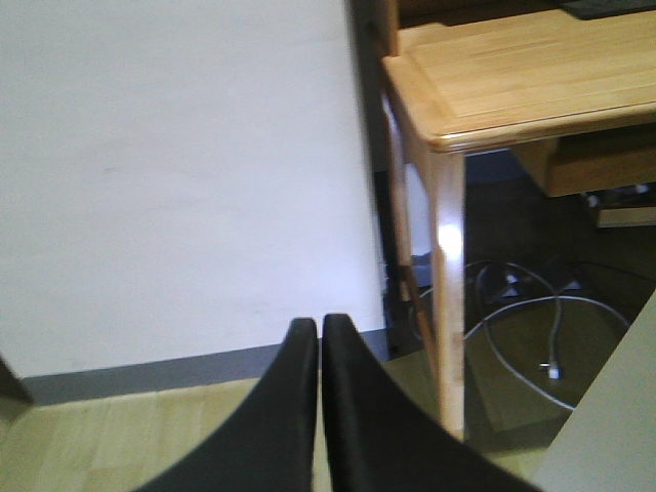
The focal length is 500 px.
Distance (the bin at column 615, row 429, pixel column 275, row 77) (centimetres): 68.0
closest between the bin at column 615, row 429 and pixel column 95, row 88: bin at column 615, row 429
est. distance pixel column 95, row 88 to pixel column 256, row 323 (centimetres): 60.7
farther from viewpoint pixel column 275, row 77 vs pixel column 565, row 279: pixel column 565, row 279
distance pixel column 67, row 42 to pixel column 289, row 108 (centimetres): 35.7
